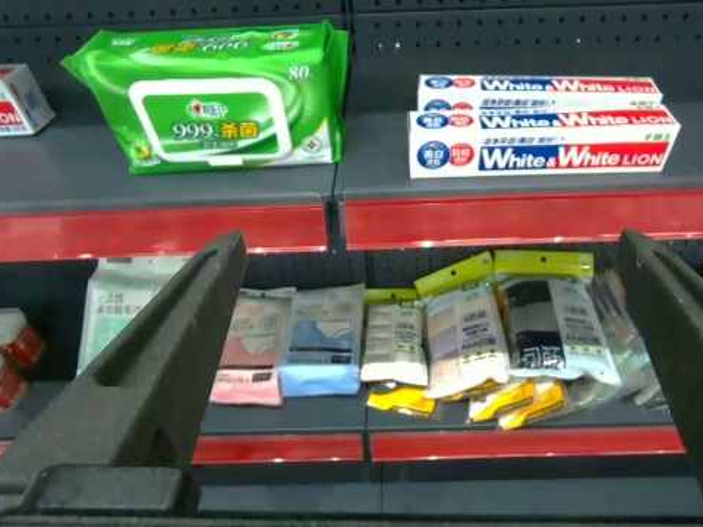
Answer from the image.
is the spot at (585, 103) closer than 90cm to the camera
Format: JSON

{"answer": true}

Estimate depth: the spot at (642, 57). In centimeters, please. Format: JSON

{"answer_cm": 56.9}

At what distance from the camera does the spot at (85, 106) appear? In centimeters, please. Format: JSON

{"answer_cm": 56.5}

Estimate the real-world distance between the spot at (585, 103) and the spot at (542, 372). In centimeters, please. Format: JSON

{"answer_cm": 42.3}

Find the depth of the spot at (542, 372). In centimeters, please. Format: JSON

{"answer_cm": 68.8}

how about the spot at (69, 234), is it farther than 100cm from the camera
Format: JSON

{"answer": false}

